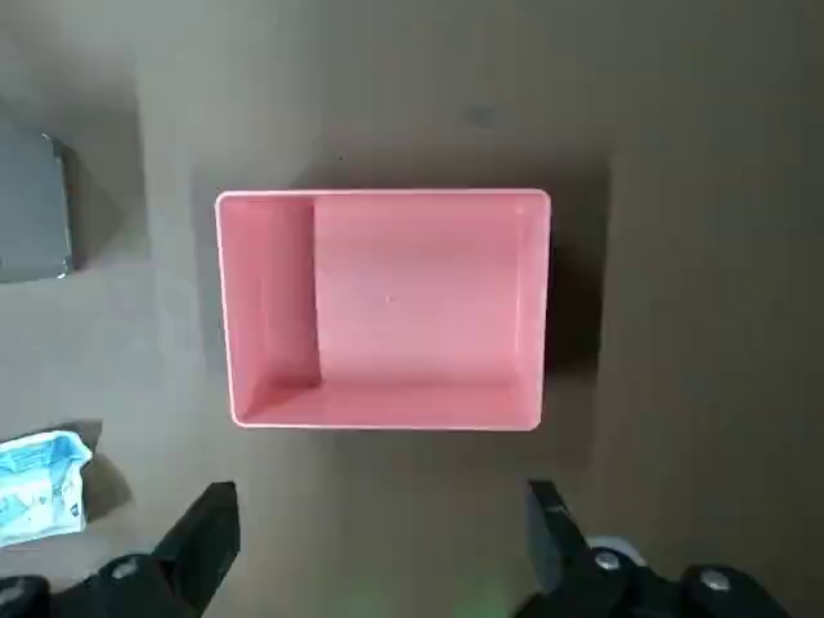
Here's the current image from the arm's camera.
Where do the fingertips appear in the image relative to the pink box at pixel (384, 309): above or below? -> below
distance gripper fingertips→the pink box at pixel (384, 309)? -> about 17.2 inches
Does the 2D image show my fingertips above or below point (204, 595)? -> above
